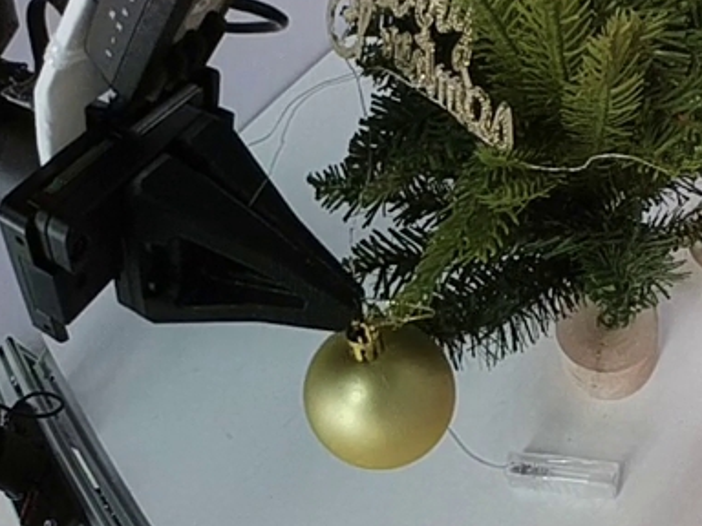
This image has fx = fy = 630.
**Question:** For this image, determine the depth of the spot at (253, 479). Answer in inches.
**Answer:** Maybe 19.6 in.

**Question:** How far away from the viewer does the spot at (83, 302) sit (inches)?
**Answer:** Looks like 7.7 in.

**Question:** Need to know the nearer one: the spot at (52, 278) or the spot at (401, 462).
**Answer:** The spot at (52, 278) is in front.

**Question:** does the spot at (606, 152) exceed 10 in in distance from the camera
**Answer:** Nope

**Question:** Is the camera closer to the spot at (218, 424) than to the spot at (271, 108)?
**Answer:** Yep

**Question:** Give me the direct distance from the spot at (401, 462) to the spot at (253, 479). Answer in inches.
**Answer:** Straight line: 12.6 in.

**Question:** how far apart the spot at (52, 278) and the spot at (271, 108)
Answer in inches.
**Answer:** Roughly 26.3 in in a straight line.

**Question:** Compute the norm of the vector from the spot at (83, 302) to the spot at (606, 152). Answer in inches.
**Answer:** It comes to 7.0 in.

